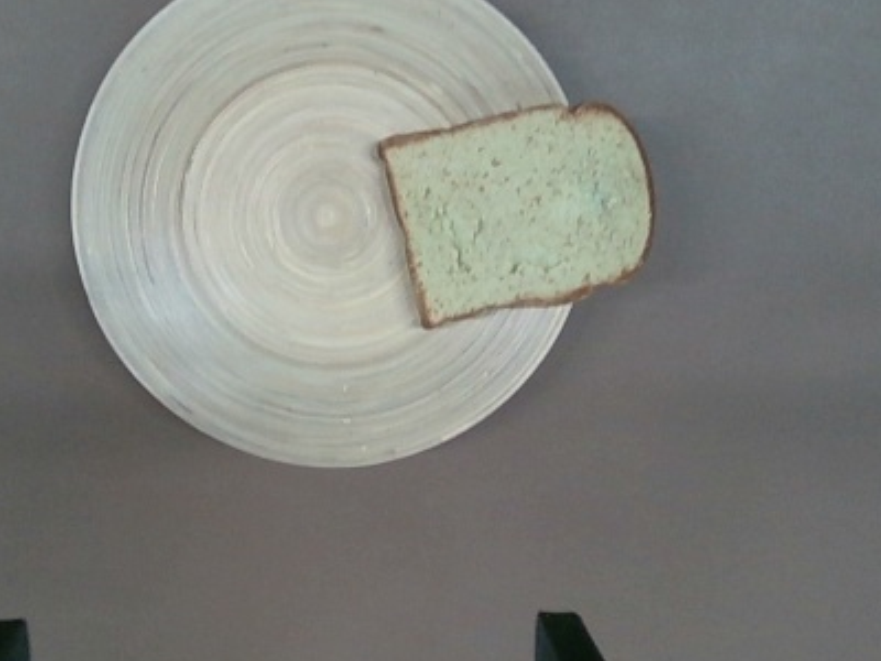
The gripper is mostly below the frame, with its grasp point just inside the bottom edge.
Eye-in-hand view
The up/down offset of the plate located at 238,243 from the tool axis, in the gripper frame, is 7.1cm up.
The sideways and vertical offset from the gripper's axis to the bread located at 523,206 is 11.1cm right and 9.2cm up.
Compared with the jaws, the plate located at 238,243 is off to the left.
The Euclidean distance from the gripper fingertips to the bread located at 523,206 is 35.3cm.
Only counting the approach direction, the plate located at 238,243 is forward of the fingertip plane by 37.2cm.
